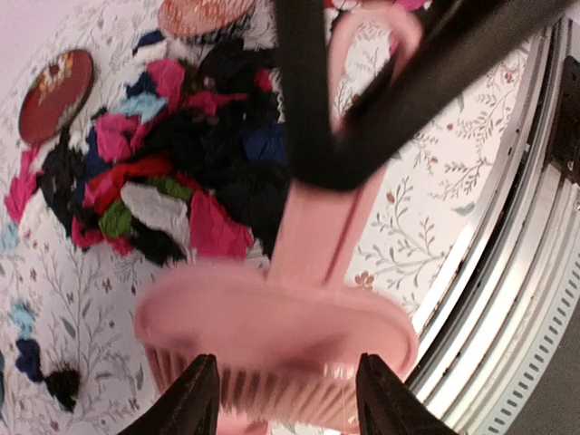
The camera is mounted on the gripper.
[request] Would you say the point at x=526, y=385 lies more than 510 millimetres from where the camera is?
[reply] No
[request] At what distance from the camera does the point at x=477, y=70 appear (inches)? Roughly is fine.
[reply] 2 inches
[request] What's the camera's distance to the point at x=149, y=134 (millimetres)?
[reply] 269 millimetres
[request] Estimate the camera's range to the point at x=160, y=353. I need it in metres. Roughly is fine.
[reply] 0.11 metres
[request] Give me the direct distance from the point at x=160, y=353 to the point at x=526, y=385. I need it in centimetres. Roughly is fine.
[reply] 34 centimetres
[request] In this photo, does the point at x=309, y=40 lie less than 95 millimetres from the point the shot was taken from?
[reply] Yes
